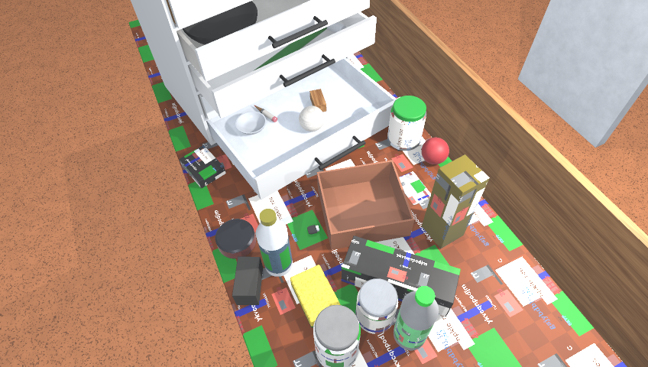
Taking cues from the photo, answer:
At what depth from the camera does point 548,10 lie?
1.956m

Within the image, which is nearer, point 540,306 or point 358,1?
point 540,306

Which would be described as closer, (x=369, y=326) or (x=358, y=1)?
(x=369, y=326)

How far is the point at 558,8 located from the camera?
1.903 meters

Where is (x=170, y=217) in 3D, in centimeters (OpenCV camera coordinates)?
(-63.1, 14.0, 182.7)

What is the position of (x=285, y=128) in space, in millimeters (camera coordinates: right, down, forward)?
(-103, -147, 1180)

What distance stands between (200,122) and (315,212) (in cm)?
38.0

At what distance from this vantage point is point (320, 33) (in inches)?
44.40

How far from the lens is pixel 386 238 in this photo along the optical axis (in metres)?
0.979

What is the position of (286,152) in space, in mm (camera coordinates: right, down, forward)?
(-94, -79, 1128)

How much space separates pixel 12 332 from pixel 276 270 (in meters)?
1.232

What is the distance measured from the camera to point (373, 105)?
1.222m

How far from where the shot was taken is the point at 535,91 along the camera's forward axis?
2.197 meters

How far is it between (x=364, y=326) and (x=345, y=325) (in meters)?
0.120

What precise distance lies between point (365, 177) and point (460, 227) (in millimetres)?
251

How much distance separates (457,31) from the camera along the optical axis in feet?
8.313

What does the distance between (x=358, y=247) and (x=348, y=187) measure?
209 mm

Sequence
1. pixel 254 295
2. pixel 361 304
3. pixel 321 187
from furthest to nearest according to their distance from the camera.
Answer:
1. pixel 321 187
2. pixel 254 295
3. pixel 361 304

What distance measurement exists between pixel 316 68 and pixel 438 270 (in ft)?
1.665

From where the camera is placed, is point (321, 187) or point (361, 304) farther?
point (321, 187)

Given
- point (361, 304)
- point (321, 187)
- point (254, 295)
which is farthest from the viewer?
point (321, 187)

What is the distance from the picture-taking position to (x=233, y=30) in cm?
100.7

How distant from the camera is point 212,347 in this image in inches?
59.41
